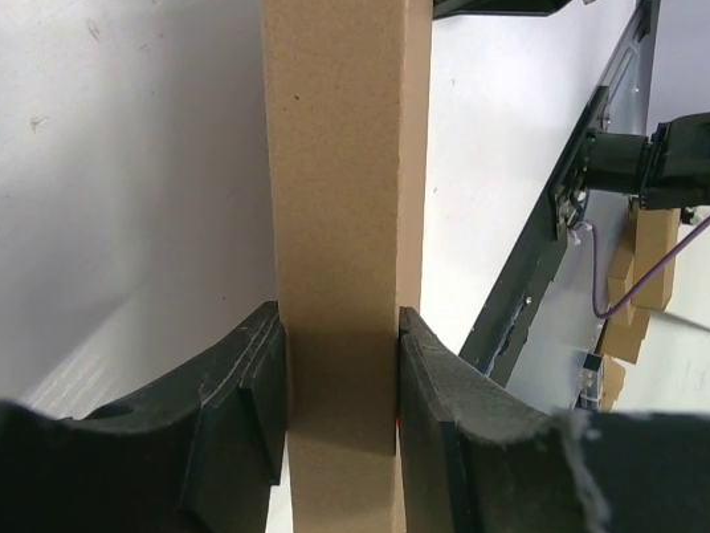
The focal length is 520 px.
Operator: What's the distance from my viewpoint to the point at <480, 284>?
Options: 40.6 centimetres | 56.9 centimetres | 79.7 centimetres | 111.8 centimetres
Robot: 40.6 centimetres
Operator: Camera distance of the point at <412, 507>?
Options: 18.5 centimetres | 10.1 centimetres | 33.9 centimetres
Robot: 10.1 centimetres
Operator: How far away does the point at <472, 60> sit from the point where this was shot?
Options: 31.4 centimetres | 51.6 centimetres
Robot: 31.4 centimetres
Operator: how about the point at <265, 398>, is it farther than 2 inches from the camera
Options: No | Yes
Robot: Yes
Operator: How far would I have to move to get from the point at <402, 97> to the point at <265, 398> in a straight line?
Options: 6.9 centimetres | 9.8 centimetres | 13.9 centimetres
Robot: 6.9 centimetres
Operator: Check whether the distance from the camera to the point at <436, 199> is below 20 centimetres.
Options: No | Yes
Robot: No
